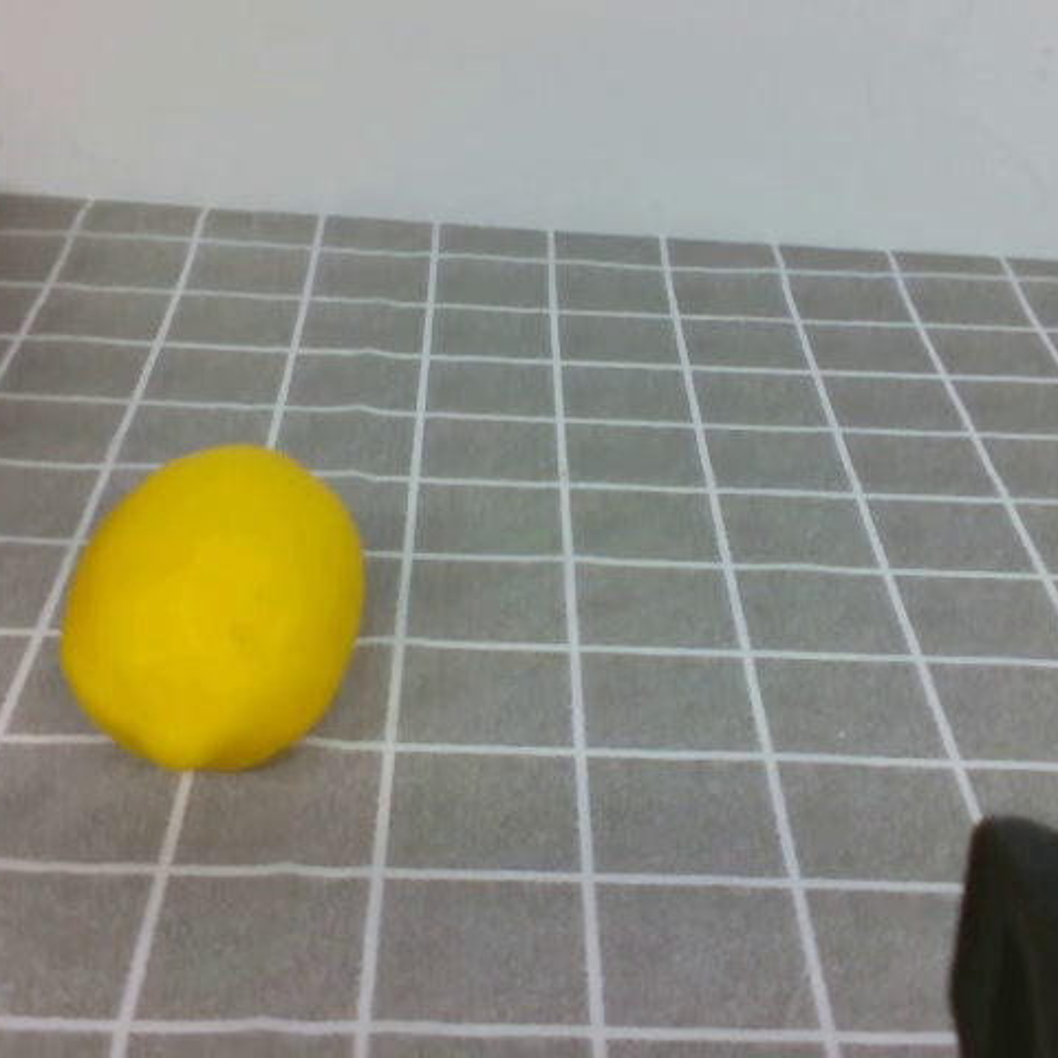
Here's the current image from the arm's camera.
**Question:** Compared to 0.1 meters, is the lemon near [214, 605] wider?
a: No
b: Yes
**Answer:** a

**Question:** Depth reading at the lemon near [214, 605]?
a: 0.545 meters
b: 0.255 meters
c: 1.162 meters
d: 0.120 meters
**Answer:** b

